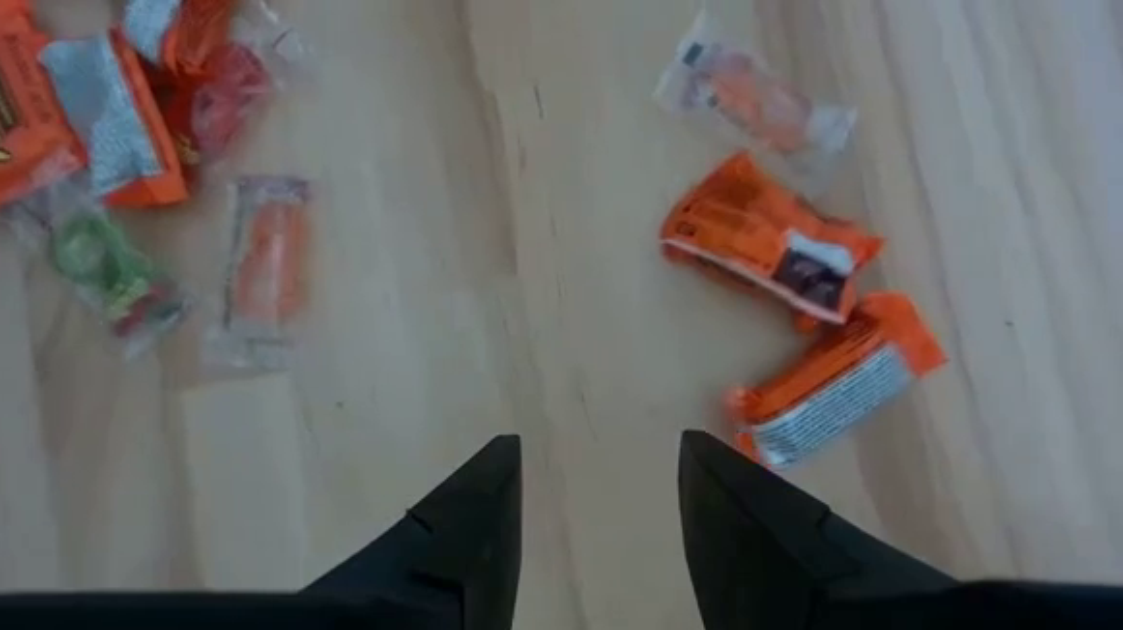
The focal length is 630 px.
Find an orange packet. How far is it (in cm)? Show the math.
Pixel: (861, 366)
Edges: (808, 350), (857, 422)
Span in pixels = √((857 − 808)² + (422 − 350)²) = 87 px
Actual span ≈ 3.3 cm
Depth = focal length × actual span / span in pixels = 630 × 3.3 / 87 = 23.9 cm
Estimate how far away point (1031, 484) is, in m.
0.23
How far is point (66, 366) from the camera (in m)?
0.23
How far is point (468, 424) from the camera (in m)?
0.23
